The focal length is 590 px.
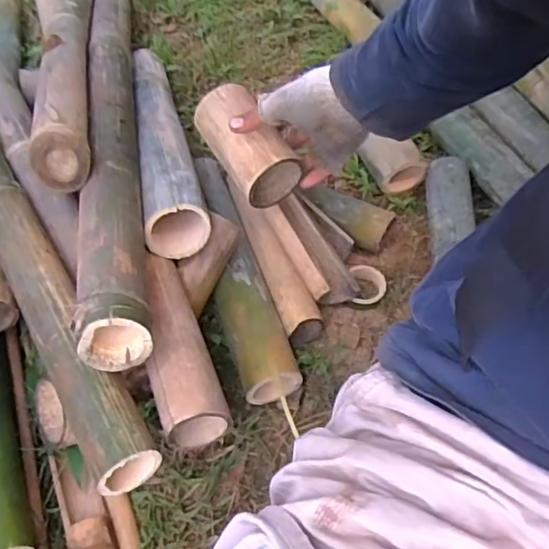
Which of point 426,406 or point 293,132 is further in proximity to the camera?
point 293,132

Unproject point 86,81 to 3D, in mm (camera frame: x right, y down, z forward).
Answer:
(-261, -267, 807)

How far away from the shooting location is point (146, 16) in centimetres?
129.4

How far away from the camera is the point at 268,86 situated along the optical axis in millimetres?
1123

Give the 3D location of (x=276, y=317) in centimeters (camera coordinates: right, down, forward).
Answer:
(0.3, 5.3, 72.2)

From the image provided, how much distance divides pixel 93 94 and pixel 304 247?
14.17 inches

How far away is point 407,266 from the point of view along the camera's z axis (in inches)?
32.49

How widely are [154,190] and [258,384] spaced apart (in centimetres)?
25.2

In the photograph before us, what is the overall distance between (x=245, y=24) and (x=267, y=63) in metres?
0.174

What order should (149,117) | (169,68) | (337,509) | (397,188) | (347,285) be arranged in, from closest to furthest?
(337,509) < (347,285) < (149,117) < (397,188) < (169,68)

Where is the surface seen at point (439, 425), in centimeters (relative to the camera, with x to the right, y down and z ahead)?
(10.8, 9.9, 38.7)

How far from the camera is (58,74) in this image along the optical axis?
2.490 feet

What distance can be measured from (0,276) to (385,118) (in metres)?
0.458

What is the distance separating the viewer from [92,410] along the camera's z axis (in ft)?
1.639

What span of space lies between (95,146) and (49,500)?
0.404 m

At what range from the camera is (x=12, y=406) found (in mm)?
640

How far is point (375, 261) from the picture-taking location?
835 millimetres

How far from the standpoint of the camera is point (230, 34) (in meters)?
1.217

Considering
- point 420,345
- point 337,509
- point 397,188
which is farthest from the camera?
point 397,188

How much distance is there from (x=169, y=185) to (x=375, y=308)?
12.54 inches

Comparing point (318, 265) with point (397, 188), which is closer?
point (318, 265)

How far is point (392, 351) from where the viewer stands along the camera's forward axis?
0.442 metres

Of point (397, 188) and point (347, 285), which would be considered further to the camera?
point (397, 188)
